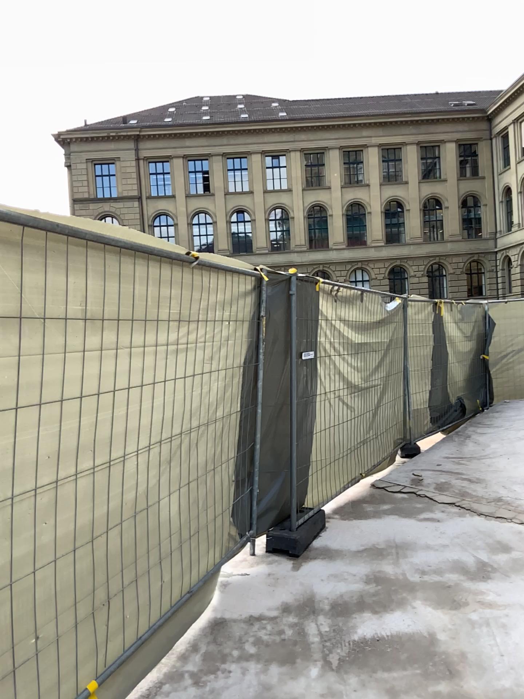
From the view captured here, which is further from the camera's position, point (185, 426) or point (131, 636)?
point (185, 426)

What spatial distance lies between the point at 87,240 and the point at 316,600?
7.82 ft

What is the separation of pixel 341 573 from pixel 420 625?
0.76 meters

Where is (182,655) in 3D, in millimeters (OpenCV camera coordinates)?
(-385, 1478, 2791)

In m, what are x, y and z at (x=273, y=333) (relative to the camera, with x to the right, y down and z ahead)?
(0.07, -0.10, 4.07)

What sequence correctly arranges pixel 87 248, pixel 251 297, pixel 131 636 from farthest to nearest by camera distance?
pixel 251 297, pixel 131 636, pixel 87 248

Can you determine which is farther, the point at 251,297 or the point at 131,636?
the point at 251,297

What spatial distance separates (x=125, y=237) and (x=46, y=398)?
2.46 feet

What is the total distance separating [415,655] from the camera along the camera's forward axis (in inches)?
108

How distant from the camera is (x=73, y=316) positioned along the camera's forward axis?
7.00 ft

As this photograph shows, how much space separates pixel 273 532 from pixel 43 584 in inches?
92.0

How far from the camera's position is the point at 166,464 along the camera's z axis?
2893mm

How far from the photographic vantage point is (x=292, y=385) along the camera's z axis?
4277mm

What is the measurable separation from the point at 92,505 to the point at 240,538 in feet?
6.02

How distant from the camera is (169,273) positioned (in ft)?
9.12

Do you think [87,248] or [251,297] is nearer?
[87,248]

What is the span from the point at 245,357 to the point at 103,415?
5.34 feet

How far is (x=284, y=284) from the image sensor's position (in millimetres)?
4078

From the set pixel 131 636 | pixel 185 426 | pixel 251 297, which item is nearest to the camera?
pixel 131 636

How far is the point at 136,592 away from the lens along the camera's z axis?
265 cm

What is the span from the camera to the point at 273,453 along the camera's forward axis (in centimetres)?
420

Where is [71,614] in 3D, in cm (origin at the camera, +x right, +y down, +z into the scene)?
(-73, 102, 221)

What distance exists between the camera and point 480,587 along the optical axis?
3459mm
